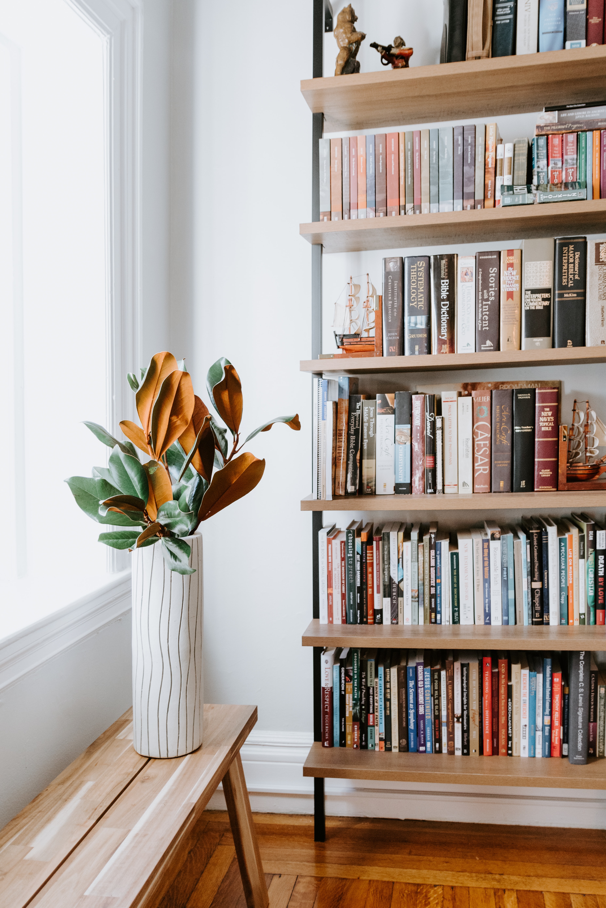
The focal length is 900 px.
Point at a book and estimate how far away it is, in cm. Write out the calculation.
Pixel: (537, 293)
Opposite edges: (536, 349), (539, 240)
Span in pixels = √((539 − 536)² + (349 − 240)²) = 109 px
True span ≈ 23.7 cm
Depth = focal length × true span ÷ span in pixels = 900 × 23.7 ÷ 109 = 195.7 cm
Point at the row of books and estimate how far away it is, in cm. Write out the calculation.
Pixel: (438, 440)
Opposite edges: (318, 444), (558, 437)
Span in pixels = √((558 − 318)² + (444 − 437)²) = 240 px
True span ≈ 53.8 cm
Depth = focal length × true span ÷ span in pixels = 900 × 53.8 ÷ 240 = 201.8 cm
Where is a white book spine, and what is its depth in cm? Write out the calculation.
Pixel: (450, 441)
Opposite edges: (449, 391), (451, 494)
Span in pixels = √((451 − 449)² + (494 − 391)²) = 103 px
True span ≈ 23.0 cm
Depth = focal length × true span ÷ span in pixels = 900 × 23.0 ÷ 103 = 201.0 cm
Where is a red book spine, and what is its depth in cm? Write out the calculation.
Pixel: (546, 440)
Opposite edges: (545, 491), (546, 388)
Span in pixels = √((546 − 545)² + (491 − 388)²) = 103 px
True span ≈ 22.7 cm
Depth = focal length × true span ÷ span in pixels = 900 × 22.7 ÷ 103 = 198.3 cm
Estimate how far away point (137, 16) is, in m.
2.092
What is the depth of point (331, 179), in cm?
203.9
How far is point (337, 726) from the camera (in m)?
2.100
